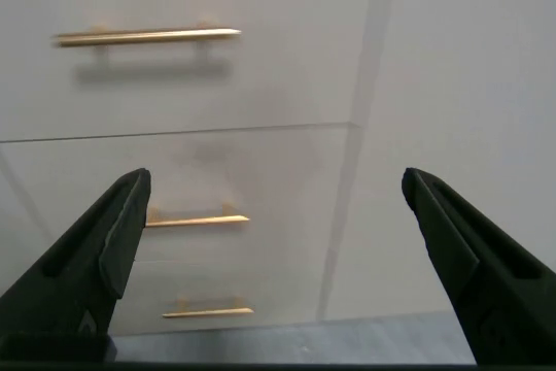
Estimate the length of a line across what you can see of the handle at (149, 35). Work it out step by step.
Actual span ≈ 15.2 cm
Edge pixels: (54, 40), (240, 31)
Span in the image = sqrt((240 - 54)^2 + (40 - 31)^2) = 186 px
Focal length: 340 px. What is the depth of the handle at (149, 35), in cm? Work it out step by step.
Distance = focal length * actual span / span in the image = 340 * 15.2 / 186 = 27.8 cm
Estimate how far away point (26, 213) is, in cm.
42.2
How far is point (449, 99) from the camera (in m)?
0.365
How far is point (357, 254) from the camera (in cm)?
55.9
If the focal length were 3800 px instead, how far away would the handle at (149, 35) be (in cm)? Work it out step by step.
Distance = focal length * actual span / span in the image = 3800 * 15.2 / 186 = 310.5 cm
